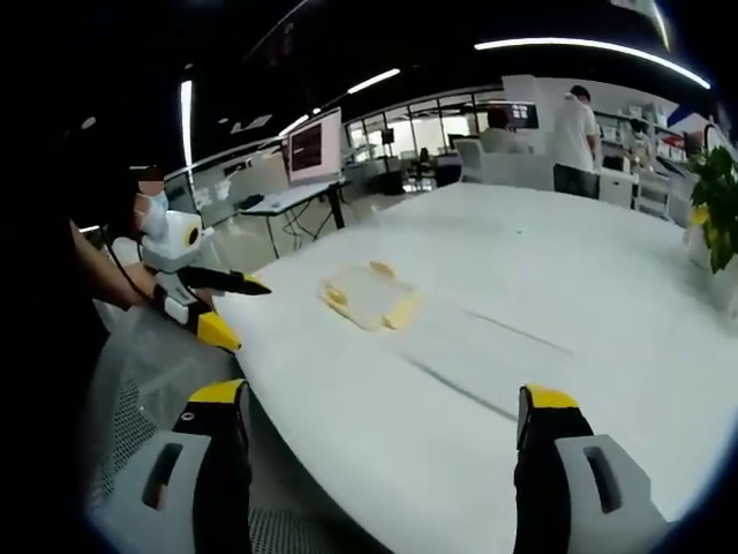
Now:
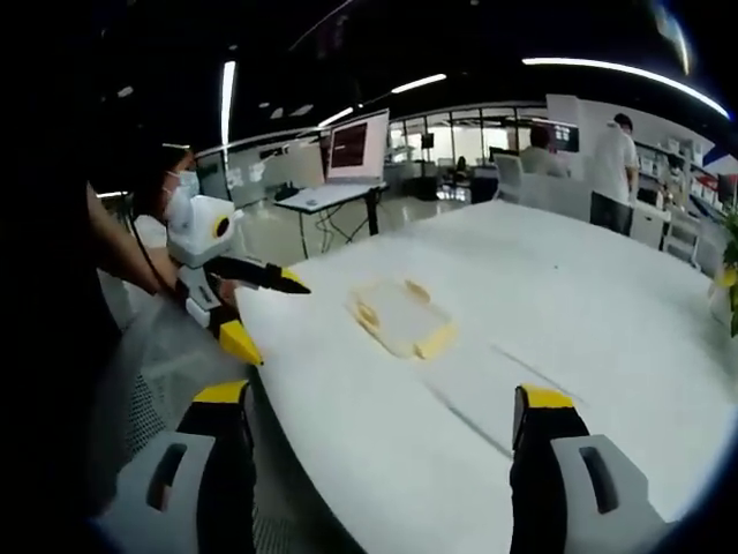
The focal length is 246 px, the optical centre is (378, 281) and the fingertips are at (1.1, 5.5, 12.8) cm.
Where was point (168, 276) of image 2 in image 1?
[146, 287]
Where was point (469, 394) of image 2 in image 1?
[444, 356]
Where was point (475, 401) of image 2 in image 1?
[451, 361]
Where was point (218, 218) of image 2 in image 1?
[189, 228]
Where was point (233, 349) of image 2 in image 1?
[212, 336]
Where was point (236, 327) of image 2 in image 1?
[213, 316]
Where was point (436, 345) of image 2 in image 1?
[404, 315]
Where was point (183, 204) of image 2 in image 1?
[158, 215]
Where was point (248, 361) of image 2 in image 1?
[226, 346]
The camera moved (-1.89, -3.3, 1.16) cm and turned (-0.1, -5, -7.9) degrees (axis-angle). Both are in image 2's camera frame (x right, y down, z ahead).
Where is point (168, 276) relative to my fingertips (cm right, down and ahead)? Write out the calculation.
Same point in image 1: (146, 287)
Lens distortion: too large to triangulate
Depth by eye ≈ 19.8 cm
Right of the camera ≈ -23.3 cm
Down from the camera ≈ -0.5 cm
Offset = (right, down, depth) - fingertips = (-23.3, -0.5, 19.8) - (1.1, 5.5, 12.8) = (-24.4, -6.0, 7.0) cm
Between the fingers? no
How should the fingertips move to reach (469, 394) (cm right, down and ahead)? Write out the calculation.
Same point in image 1: (444, 356)
Lens distortion: too large to triangulate
Depth by eye ≈ 24.0 cm
Right of the camera ≈ 10.2 cm
Down from the camera ≈ 12.6 cm
Offset = (right, down, depth) - fingertips = (10.2, 12.6, 24.0) - (1.1, 5.5, 12.8) = (9.1, 7.1, 11.2) cm
Between the fingers? no
